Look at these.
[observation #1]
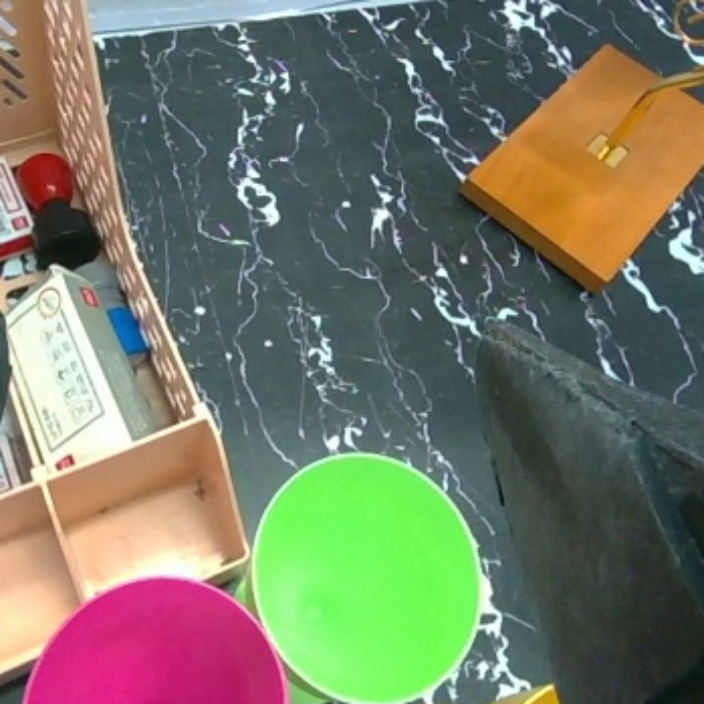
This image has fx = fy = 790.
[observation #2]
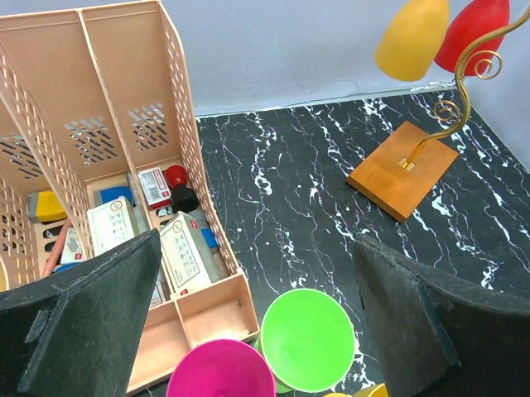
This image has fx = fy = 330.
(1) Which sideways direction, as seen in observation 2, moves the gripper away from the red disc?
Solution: right
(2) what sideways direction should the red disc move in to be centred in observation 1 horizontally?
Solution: right
